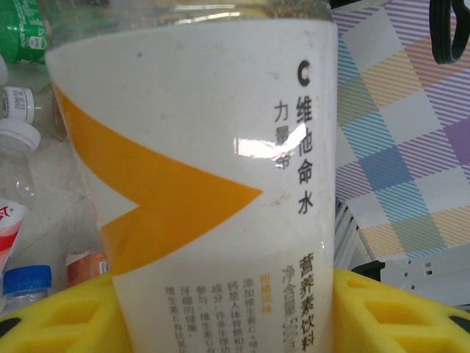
1. Are my finger tips less than 13 cm off from the white-and-orange bottle near <192, 147>? Write 1 for yes and 0 for no.
1
